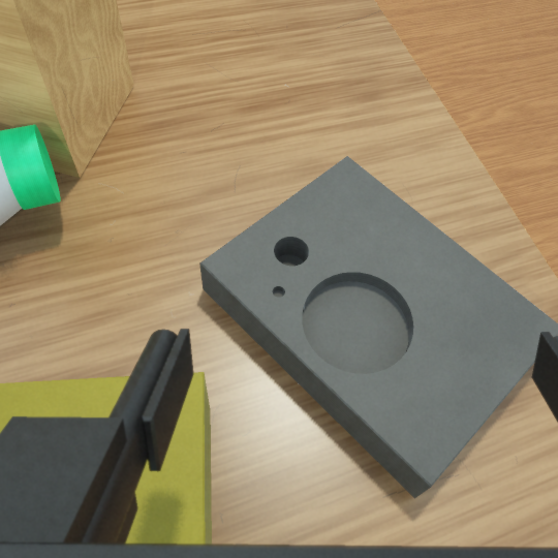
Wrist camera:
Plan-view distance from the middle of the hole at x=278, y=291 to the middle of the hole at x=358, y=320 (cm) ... 3.1 cm
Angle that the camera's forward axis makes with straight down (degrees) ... 30 degrees
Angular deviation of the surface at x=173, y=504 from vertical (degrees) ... 90 degrees
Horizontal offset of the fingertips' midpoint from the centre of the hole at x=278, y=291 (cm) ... 5.7 cm
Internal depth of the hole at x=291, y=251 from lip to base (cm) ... 1.3 cm
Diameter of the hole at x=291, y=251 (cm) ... 1.3 cm
